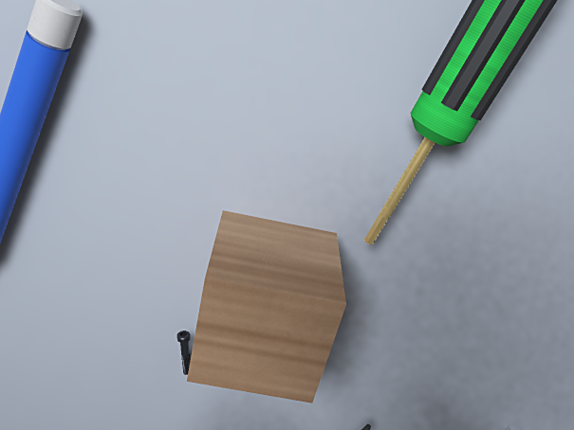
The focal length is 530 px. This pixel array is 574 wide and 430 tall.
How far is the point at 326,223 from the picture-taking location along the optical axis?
16.7cm

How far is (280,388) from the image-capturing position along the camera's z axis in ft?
0.494

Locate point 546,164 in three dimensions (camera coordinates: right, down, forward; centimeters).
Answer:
(7.6, -1.5, 15.7)

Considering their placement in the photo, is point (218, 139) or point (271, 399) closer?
point (218, 139)

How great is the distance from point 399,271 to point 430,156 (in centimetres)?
4.1

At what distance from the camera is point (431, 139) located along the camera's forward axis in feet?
0.455

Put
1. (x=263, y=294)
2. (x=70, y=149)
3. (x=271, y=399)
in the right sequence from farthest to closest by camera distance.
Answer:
(x=271, y=399)
(x=70, y=149)
(x=263, y=294)

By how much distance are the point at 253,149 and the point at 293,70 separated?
1.01 inches

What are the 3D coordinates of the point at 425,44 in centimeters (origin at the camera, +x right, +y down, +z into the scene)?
(3.7, -4.5, 14.1)

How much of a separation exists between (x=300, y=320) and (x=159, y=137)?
0.067 m

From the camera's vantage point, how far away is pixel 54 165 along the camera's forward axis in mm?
159

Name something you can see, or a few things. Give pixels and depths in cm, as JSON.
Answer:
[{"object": "cube", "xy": [268, 308], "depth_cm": 13.7}, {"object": "screwdriver", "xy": [470, 75], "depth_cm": 12.7}, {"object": "pen", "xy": [23, 116], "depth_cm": 14.1}, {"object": "bolt", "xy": [184, 348], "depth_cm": 18.7}]

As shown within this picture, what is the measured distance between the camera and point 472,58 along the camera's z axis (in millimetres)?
126

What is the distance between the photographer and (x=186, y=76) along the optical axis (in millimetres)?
146

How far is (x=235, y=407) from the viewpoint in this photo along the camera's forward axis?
20.7 cm

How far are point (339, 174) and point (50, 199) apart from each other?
0.296 ft

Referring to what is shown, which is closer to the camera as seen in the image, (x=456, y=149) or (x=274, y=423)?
(x=456, y=149)

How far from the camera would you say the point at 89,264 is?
17.6cm
